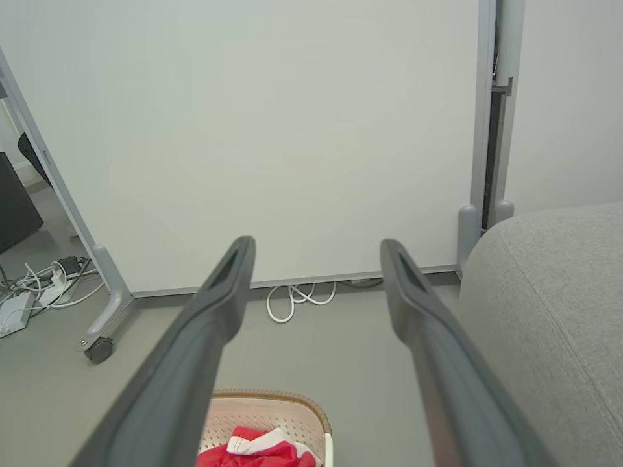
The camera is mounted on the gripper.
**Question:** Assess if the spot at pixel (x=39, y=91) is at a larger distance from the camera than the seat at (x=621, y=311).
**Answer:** Yes.

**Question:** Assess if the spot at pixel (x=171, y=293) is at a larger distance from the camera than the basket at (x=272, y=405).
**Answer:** Yes.

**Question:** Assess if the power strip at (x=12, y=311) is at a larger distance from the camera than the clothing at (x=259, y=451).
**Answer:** Yes.

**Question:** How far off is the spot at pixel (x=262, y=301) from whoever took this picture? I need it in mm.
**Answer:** Around 927 millimeters.

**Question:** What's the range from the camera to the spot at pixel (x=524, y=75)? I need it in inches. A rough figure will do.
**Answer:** Around 23 inches.

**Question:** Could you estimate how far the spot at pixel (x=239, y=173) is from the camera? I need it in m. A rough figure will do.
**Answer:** Around 0.73 meters.

